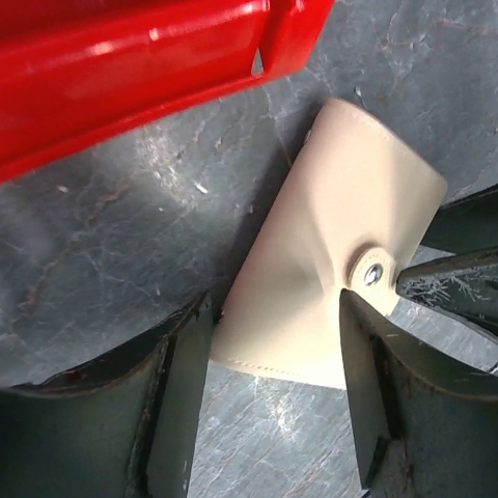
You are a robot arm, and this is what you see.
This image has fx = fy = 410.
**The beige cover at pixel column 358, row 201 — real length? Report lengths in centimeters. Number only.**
10.4

